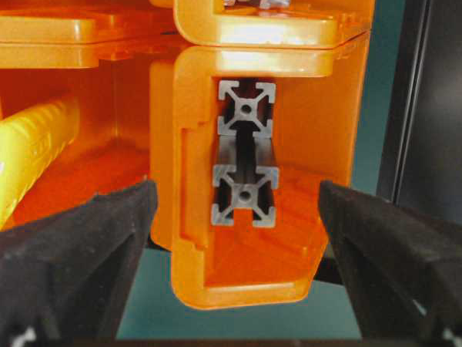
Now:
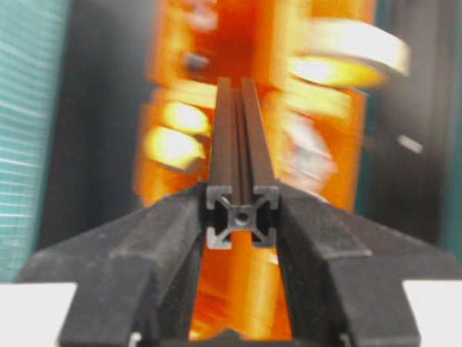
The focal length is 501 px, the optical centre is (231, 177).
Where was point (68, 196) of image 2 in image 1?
out of view
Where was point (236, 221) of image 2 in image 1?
moved
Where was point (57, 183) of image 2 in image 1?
out of view
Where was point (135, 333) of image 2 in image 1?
on the gripper
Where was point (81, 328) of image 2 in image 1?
on the gripper
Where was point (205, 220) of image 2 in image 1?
on the gripper
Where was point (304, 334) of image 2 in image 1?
on the gripper
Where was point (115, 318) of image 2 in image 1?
on the gripper
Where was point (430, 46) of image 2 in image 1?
out of view
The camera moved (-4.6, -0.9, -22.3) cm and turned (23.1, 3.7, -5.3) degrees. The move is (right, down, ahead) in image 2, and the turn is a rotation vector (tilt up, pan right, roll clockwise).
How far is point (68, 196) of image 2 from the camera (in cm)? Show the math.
In image 1: out of view, so can't triangulate
Estimated depth ≈ 44.0 cm
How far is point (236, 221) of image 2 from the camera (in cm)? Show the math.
In image 1: it moved, so can't triangulate
Estimated depth ≈ 12.9 cm
